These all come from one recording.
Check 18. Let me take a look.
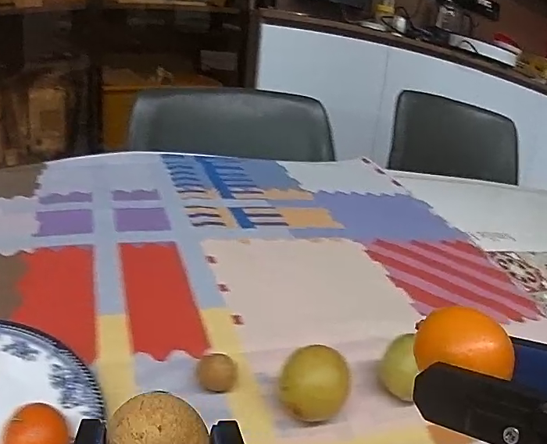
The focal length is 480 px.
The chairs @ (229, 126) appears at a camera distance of 80.8cm.
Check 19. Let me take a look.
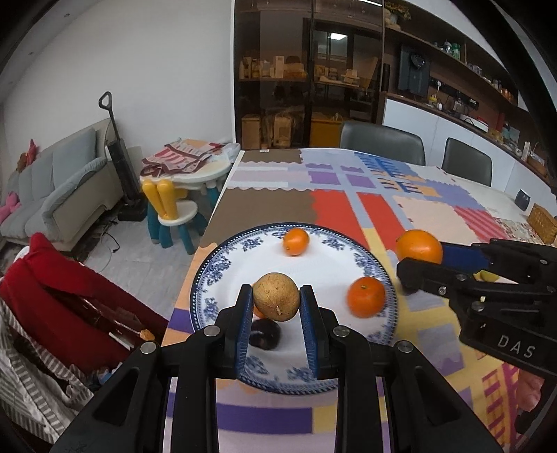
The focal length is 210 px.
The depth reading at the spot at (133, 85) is 107.4cm.
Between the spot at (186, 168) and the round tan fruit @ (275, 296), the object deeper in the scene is the spot at (186, 168).
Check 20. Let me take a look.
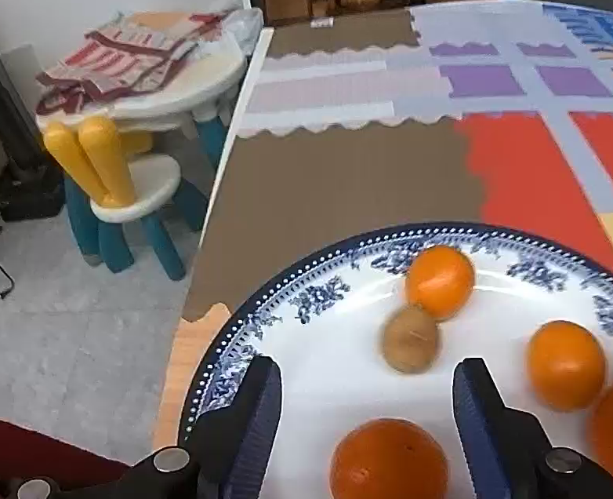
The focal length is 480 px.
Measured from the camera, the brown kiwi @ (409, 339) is 19.0cm away.
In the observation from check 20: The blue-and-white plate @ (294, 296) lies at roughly 22.8cm from the camera.
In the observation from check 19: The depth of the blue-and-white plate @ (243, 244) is 26.9cm.
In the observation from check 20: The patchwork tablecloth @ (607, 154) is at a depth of 28.7cm.
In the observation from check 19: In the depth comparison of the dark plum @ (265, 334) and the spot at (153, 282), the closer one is the dark plum @ (265, 334).
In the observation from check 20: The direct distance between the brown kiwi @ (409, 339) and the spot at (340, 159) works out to 16.5cm.
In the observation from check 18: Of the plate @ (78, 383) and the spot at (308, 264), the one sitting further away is the spot at (308, 264).
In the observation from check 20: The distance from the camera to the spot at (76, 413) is 103.7cm.
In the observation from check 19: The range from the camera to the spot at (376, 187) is 43.8cm.
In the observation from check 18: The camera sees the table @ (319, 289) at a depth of 46.1cm.
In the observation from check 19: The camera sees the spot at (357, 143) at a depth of 63.5cm.
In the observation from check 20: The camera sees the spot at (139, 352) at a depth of 115.1cm.
